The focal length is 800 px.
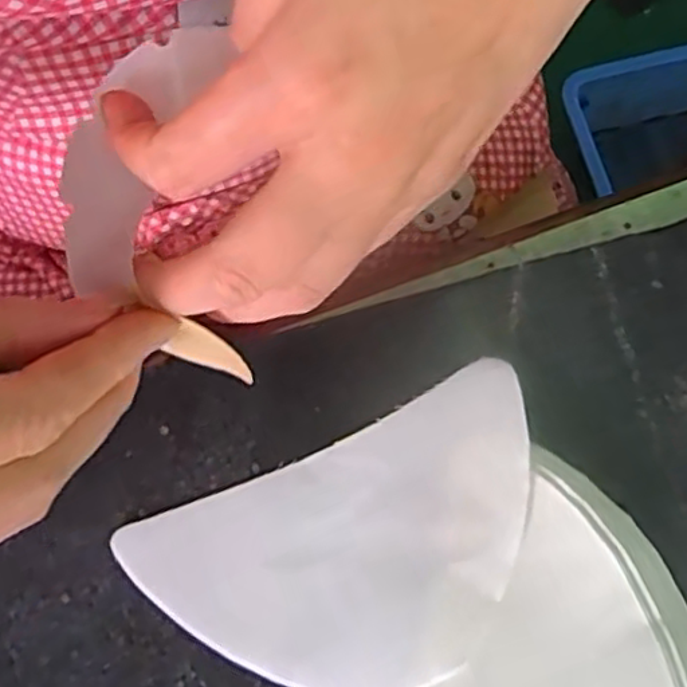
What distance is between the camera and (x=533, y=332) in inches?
11.97

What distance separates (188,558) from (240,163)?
15.8 cm

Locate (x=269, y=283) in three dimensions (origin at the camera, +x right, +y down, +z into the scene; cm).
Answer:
(-1.9, -1.7, 20.0)

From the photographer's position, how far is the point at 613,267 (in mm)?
305

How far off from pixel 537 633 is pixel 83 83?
9.86 inches

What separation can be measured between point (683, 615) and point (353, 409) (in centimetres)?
12.5

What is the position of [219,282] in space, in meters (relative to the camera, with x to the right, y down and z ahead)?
(-0.031, -0.017, 0.196)

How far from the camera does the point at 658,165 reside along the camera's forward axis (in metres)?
1.042

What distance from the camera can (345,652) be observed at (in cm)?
28.2

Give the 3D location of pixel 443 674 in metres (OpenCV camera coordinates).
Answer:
(0.031, 0.101, 0.276)

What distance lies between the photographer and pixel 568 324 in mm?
303

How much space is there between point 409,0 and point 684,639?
21.9 centimetres

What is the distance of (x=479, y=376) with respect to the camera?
292mm

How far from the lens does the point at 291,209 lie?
0.190m

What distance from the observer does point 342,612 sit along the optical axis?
0.931 feet

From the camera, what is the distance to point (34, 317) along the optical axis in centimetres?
19.8
